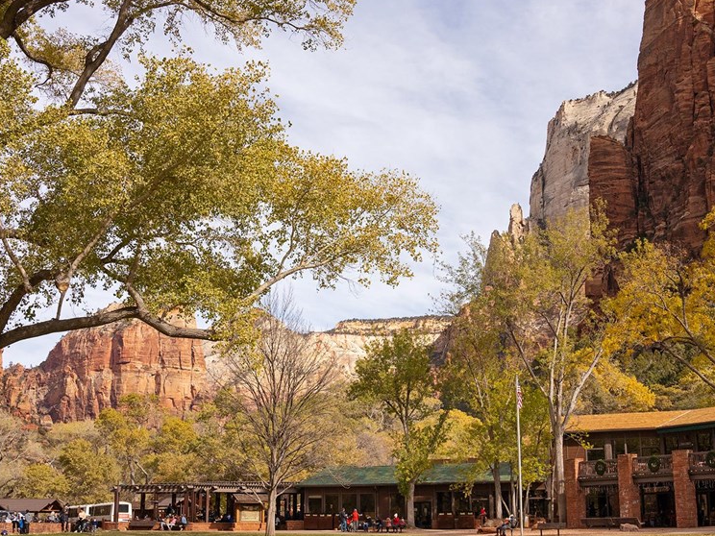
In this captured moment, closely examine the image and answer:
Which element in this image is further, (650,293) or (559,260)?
(559,260)

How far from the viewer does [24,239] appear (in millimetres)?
22126

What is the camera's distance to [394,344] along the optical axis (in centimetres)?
6349

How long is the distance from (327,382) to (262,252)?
1338 inches

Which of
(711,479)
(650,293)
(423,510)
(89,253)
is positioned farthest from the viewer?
(423,510)

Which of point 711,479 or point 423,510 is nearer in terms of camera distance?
point 711,479

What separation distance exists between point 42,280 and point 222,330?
178 inches

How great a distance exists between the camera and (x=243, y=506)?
3032 inches

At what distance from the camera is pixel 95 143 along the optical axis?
19908 millimetres

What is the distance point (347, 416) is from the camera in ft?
253

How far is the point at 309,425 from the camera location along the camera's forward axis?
5951 centimetres

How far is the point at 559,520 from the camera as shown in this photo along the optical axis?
4733cm

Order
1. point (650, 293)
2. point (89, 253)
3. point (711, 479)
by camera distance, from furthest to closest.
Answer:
point (711, 479), point (650, 293), point (89, 253)

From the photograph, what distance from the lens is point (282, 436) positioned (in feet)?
160

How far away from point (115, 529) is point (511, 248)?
34506 millimetres

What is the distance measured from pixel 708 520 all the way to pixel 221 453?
40970mm

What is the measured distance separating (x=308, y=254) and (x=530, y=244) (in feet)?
98.5

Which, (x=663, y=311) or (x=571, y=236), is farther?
(x=571, y=236)

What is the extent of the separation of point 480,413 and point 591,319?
11562 mm

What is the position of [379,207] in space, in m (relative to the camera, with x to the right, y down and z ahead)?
(0.62, -1.67, 25.87)

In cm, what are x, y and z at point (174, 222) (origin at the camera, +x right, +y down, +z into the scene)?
(-438, -112, 2287)

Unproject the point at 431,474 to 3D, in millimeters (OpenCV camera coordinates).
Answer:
(5412, 14886, 69065)

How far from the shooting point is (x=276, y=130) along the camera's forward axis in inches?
908
